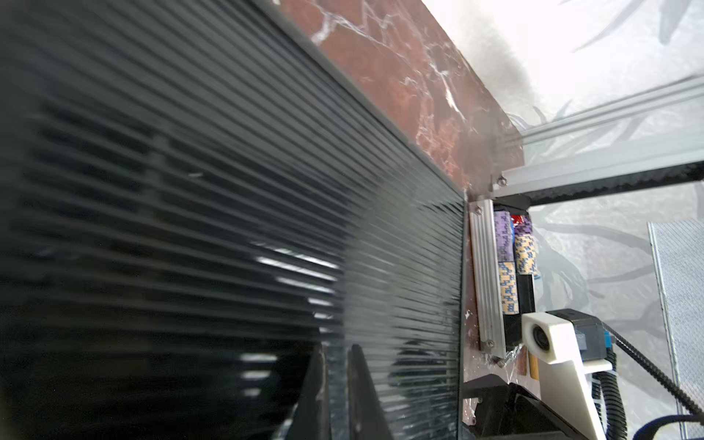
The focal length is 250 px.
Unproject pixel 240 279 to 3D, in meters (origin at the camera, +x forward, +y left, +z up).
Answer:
(0.087, 0.038, -0.020)

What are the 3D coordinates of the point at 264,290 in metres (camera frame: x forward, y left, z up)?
(0.092, 0.032, -0.025)

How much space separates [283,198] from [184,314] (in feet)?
0.162

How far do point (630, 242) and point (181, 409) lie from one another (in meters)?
0.821

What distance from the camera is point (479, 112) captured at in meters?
0.433

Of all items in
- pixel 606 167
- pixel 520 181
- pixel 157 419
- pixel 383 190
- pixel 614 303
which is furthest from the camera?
pixel 614 303

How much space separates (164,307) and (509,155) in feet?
2.095

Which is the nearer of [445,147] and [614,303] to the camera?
[445,147]

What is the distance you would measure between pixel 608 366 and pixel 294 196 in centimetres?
25.7

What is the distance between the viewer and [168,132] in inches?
3.00

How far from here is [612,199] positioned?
0.574 m

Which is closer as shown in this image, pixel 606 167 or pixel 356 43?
pixel 356 43

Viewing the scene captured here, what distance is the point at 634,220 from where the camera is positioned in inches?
21.48

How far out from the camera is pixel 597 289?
57.3 cm

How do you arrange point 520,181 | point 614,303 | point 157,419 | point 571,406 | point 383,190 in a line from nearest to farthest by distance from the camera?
point 157,419
point 383,190
point 571,406
point 520,181
point 614,303

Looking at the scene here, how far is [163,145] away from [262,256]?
45mm

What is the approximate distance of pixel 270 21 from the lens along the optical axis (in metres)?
0.106

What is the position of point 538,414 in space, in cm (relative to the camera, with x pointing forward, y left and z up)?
(20.1, -15.4, -15.0)

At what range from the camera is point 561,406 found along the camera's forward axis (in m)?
0.196

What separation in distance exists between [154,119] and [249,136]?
0.028m

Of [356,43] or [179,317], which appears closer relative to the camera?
[179,317]

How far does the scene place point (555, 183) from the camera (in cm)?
30.3

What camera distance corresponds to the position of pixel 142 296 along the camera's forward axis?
68 mm
